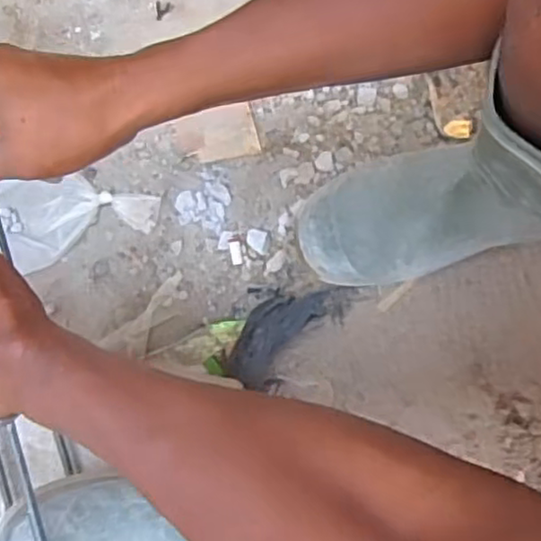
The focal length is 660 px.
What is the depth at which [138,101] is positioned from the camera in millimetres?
328

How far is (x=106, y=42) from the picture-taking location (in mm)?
628

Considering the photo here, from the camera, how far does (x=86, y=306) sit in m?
0.61

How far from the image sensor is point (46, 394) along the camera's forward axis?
0.38m

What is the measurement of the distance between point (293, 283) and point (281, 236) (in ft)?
0.15

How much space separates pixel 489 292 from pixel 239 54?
1.187 ft

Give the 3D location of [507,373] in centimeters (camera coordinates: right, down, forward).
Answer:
(19.1, 7.9, 59.2)

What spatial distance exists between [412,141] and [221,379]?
10.97 inches

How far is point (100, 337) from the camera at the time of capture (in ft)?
1.98

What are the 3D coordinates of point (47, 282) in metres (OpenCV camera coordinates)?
(-0.213, 0.010, 0.617)

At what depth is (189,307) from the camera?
60.8 centimetres

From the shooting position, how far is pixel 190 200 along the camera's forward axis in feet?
2.04

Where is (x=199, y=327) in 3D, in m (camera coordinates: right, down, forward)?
(-0.066, 0.047, 0.603)

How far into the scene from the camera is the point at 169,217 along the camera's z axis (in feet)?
2.03

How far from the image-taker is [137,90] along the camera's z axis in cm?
32.5
